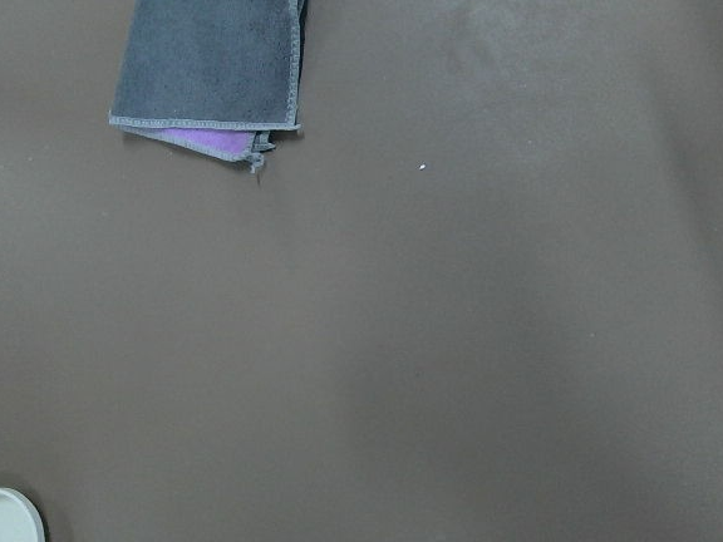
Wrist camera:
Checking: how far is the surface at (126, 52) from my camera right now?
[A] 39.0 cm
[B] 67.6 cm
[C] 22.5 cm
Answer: [A] 39.0 cm
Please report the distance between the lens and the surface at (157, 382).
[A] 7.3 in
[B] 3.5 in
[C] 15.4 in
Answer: [C] 15.4 in
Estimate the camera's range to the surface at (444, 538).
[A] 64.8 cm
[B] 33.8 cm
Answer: [B] 33.8 cm
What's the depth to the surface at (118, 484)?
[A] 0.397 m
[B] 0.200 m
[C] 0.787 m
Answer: [A] 0.397 m
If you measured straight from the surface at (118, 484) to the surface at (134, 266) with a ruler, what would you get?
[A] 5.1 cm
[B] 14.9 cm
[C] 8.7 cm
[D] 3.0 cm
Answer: [B] 14.9 cm
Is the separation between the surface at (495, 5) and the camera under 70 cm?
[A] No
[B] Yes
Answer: [B] Yes
